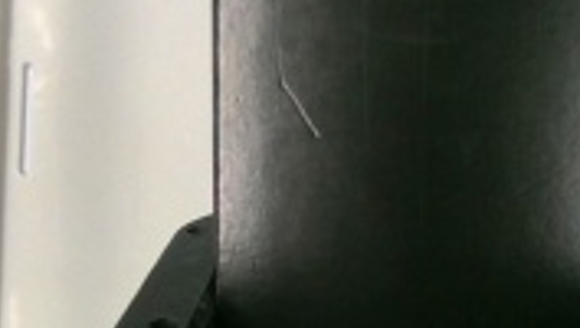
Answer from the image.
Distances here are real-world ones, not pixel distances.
Going straight from the spot at (119,44) to the spot at (198,77) covers 1.1 in.
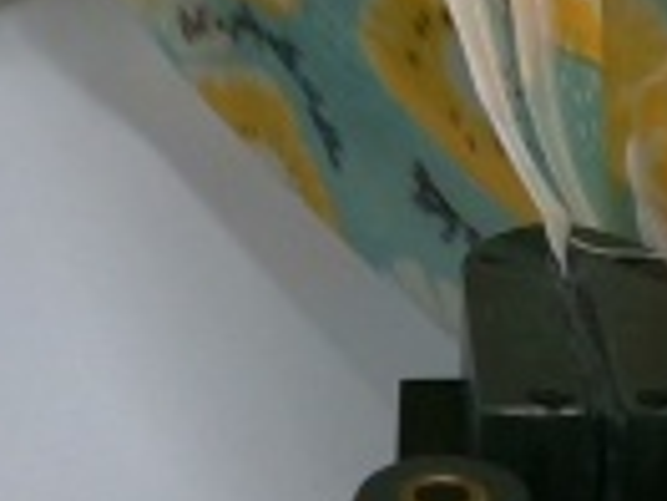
Going straight from the spot at (113,250) to the spot at (234,250) covers 0.9 in.
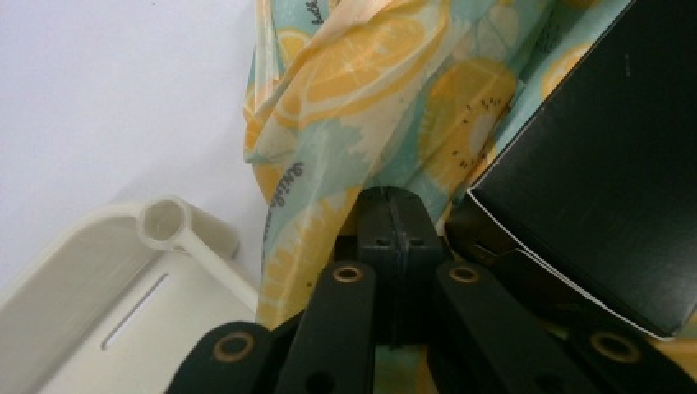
Going straight from the spot at (145,119) to the spot at (209,319) covers 5.4 in.
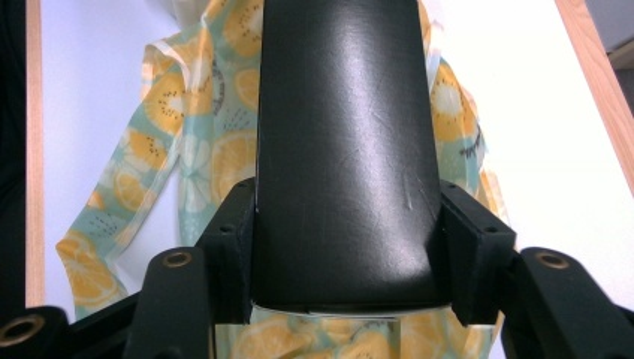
Going straight from the spot at (334,267) to the spot at (631,238) covers 14.3 in.
